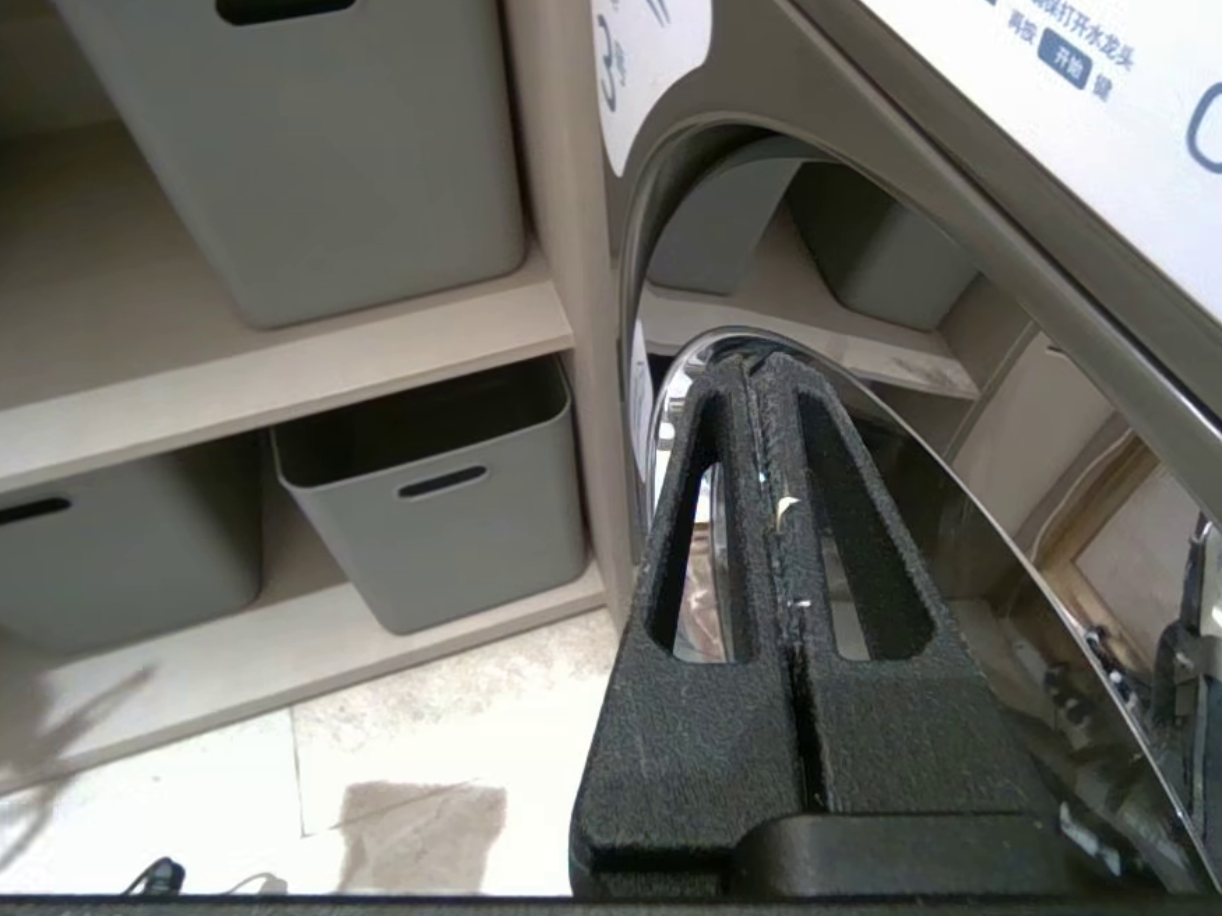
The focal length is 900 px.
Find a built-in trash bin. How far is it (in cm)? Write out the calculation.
Pixel: (428, 474)
Edges: (320, 534), (574, 469)
Span in the image = sqrt((574 - 320)^2 + (534 - 469)^2) = 262 px
Physical span: about 23.9 cm
Distance = focal length * physical span / span in the image = 900 * 23.9 / 262 = 82.1 cm
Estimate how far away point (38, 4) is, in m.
0.797
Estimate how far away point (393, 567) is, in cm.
89.2
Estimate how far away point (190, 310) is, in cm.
73.8
